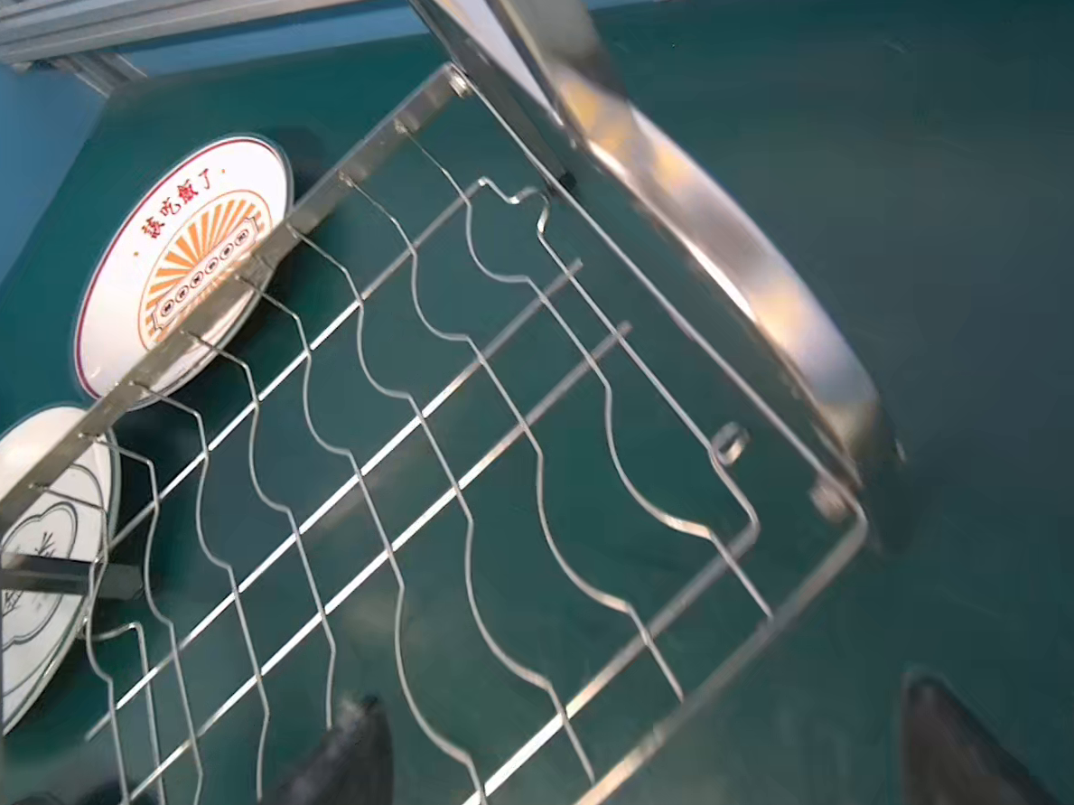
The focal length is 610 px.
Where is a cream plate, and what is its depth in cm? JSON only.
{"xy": [211, 208], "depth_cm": 43.4}
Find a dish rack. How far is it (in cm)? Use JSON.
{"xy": [507, 486], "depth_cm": 27.1}
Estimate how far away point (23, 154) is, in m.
0.58
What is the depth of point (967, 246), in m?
0.24
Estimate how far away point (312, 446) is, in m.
0.33
